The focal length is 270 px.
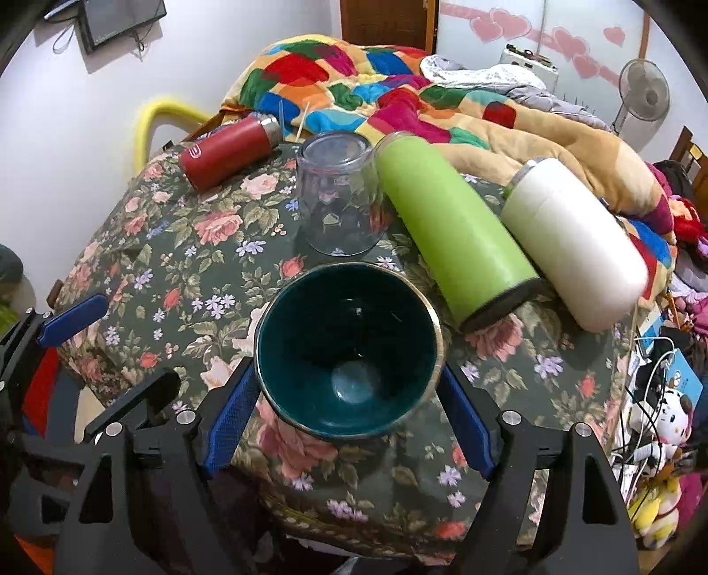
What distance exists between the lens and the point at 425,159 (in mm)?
190

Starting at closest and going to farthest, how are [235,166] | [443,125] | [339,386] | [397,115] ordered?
[339,386] → [235,166] → [397,115] → [443,125]

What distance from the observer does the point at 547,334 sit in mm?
175

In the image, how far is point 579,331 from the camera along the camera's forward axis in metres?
0.171

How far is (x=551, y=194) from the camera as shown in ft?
0.490

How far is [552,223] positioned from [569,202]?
0.023 metres

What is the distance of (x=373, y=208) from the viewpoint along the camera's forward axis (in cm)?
19.8

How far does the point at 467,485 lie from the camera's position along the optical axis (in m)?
0.134

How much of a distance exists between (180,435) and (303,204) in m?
0.172

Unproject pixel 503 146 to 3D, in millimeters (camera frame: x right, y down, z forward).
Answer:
(326, -300, 435)

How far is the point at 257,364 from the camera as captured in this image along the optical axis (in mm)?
97

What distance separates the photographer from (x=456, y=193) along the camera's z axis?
0.557ft

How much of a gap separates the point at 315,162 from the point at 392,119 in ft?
1.239

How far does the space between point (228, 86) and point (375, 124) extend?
4.512 ft

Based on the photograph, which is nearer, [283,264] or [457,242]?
[457,242]

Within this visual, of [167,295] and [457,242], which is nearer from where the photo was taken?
[457,242]

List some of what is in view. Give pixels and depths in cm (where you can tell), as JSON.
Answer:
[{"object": "green bottle", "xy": [452, 230], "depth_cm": 16.2}, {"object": "dark green cup", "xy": [350, 361], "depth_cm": 14.4}, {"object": "white bottle", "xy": [575, 248], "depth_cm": 14.1}, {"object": "clear glass", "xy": [339, 199]}, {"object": "red bottle", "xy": [228, 153], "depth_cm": 26.4}]

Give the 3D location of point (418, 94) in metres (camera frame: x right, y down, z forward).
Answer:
(0.189, -0.514, 0.555)
